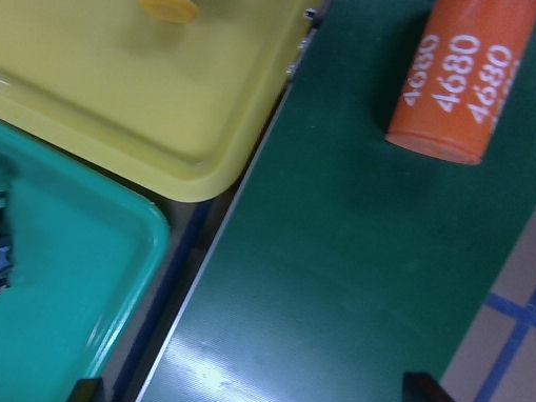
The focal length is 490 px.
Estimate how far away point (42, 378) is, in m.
0.35
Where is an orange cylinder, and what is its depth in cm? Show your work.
Position in the image: (481, 21)
Edges: (418, 47), (512, 83)
Size in the image = sqrt((512 - 418)^2 + (83 - 47)^2) = 101 px
Actual size: about 4.6 cm
Distance = focal length * actual size / size in the image = 490 * 4.6 / 101 = 22.3 cm
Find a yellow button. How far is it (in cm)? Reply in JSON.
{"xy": [163, 2], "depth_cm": 30.4}
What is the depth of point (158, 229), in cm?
32.0
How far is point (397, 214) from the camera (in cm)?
26.8
